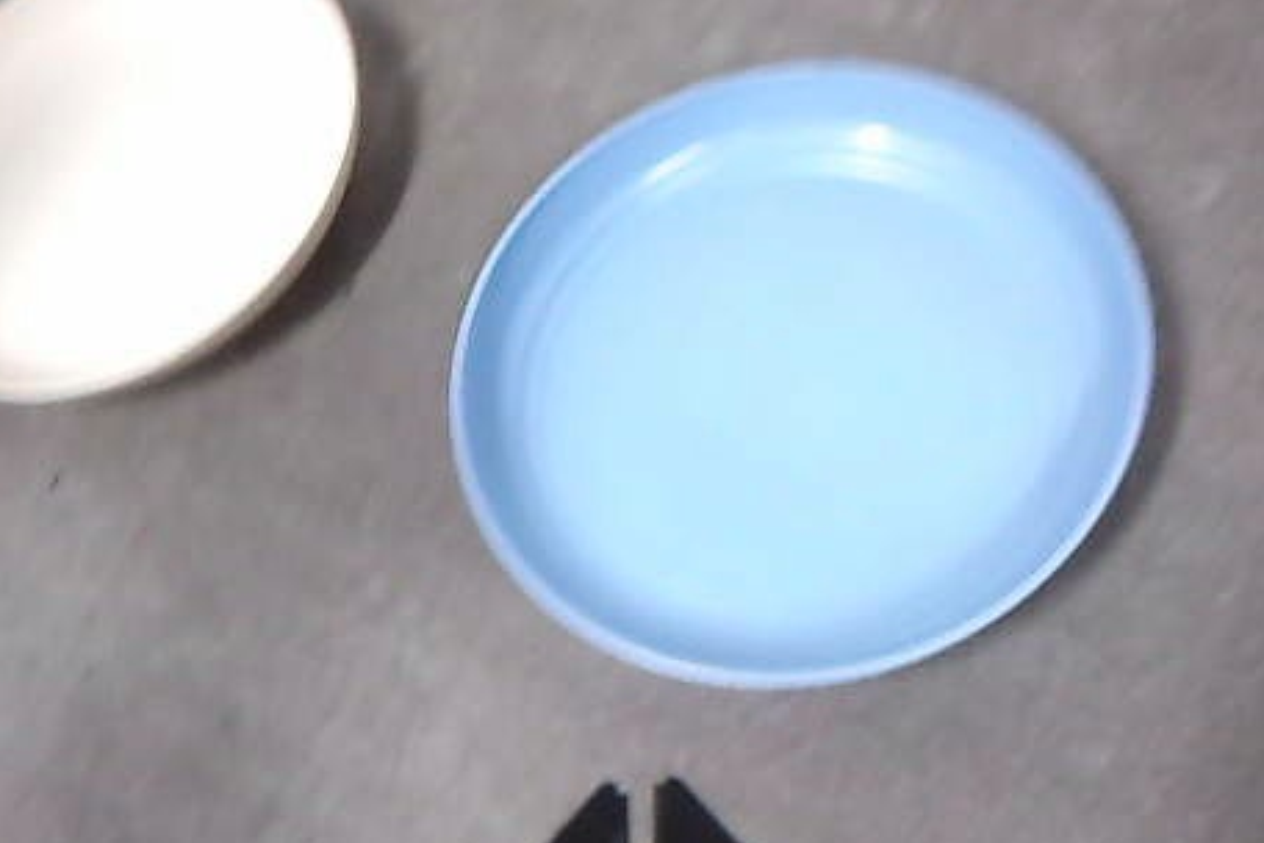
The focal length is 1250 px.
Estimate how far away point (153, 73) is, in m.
0.49
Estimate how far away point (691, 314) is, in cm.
39.5
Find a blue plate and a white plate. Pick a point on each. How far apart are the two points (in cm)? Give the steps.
Blue plate: pixel (808, 353), depth ≈ 38.2 cm
White plate: pixel (117, 164), depth ≈ 47.7 cm
Difference across the image ≈ 26.3 cm
Depth difference = 47.7 - 38.2 = 9.5 cm
Total distance = √(difference across the image² + depth difference²) = √(26.3² + 9.5²) = 28.0 cm
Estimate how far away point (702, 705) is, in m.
0.36
